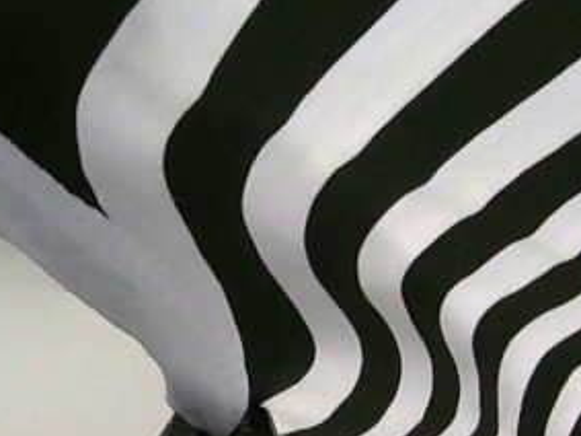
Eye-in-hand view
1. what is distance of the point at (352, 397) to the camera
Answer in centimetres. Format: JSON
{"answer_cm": 22}
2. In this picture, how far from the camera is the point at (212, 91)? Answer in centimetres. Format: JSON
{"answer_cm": 15}
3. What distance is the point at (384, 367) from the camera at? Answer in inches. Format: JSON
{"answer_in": 9}
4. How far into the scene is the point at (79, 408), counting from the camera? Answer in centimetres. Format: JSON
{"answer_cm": 23}
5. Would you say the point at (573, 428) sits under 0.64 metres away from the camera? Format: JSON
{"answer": true}
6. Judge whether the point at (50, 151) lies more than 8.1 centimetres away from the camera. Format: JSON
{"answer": true}
